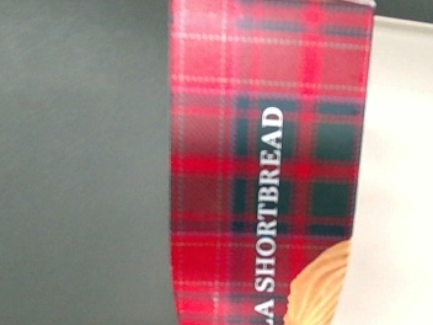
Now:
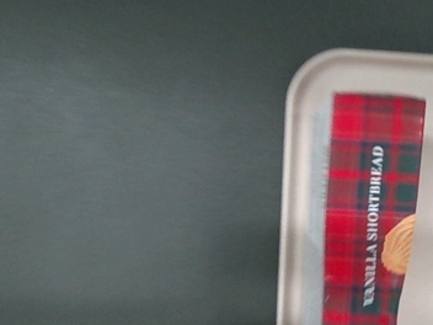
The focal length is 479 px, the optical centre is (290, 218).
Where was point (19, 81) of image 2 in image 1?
[31, 18]
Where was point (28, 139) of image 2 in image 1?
[40, 72]
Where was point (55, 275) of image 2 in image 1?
[65, 194]
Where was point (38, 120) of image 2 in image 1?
[49, 55]
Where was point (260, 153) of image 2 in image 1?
hidden
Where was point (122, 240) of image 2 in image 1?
[125, 165]
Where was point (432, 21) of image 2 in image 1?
out of view
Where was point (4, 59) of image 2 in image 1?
out of view
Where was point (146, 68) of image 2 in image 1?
[148, 13]
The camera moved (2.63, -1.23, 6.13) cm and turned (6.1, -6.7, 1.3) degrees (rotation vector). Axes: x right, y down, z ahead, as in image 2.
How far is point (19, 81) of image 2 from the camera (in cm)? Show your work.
Match in image 1: (31, 18)
Lens distortion: small
Without the rotation = (31, 18) rotated by (-6.1, 6.7, -1.3) degrees = (104, 89)
Shift in x = 104 - 19 = 85 px
Pixels from centre = 104 - 290 = -186 px
Depth = (focal length * move right - pixels from centre * move ahead) / shift = (479 * 2.63 - (-186) * 6.13) / 85 = (1259.77 - (-1140.18)) / 85 = 2399.95 / 85 = 28.2 cm
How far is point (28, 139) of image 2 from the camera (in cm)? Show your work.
Match in image 1: (40, 72)
Lens distortion: small
Without the rotation = (40, 72) rotated by (-6.1, 6.7, -1.3) degrees = (110, 137)
Shift in x = 110 - 28 = 82 px
Pixels from centre = 110 - 290 = -180 px
Depth = (focal length * move right - pixels from centre * move ahead) / shift = (479 * 2.63 - (-180) * 6.13) / 82 = (1259.77 - (-1103.4)) / 82 = 2363.17 / 82 = 28.8 cm
